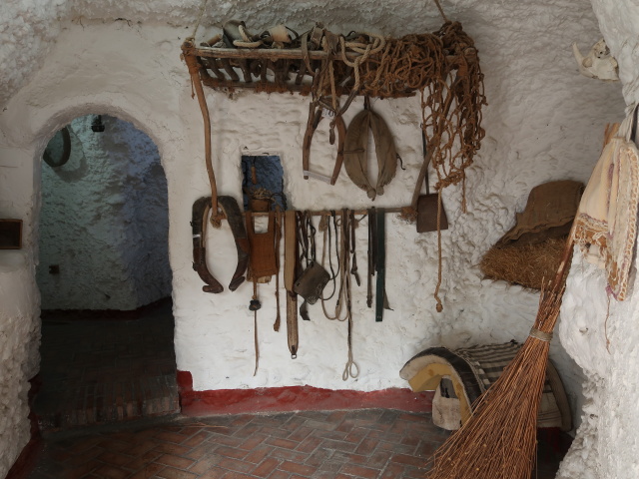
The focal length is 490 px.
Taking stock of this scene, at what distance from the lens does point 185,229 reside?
327 cm

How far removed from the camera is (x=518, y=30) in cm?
298

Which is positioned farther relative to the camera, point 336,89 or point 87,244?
point 87,244

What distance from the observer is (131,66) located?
10.2 feet

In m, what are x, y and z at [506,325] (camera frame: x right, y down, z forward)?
(1.28, 0.59, 3.37)

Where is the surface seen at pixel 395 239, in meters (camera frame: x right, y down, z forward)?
(0.53, 0.00, 3.39)

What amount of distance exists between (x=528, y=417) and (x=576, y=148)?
195cm

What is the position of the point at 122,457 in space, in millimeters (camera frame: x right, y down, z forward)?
(-1184, 1310, 2957)

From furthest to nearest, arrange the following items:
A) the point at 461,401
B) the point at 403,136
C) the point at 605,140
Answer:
the point at 403,136 > the point at 461,401 > the point at 605,140

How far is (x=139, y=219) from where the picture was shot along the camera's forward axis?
547 centimetres

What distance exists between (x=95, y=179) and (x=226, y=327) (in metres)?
2.70

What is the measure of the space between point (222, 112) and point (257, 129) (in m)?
0.25

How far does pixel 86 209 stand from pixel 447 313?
3815 mm

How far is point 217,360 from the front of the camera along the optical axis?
3.40 m

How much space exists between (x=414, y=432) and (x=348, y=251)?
125 centimetres

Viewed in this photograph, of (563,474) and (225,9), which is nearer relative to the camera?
(563,474)

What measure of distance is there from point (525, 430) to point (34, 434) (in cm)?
286

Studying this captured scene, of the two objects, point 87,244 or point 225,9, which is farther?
point 87,244

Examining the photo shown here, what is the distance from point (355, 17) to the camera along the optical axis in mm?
3100

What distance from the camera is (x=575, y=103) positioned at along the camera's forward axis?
3.17 meters

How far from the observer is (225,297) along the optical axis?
3.34 meters

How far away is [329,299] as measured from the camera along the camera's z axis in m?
3.42

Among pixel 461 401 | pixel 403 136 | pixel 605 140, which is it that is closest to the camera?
pixel 605 140
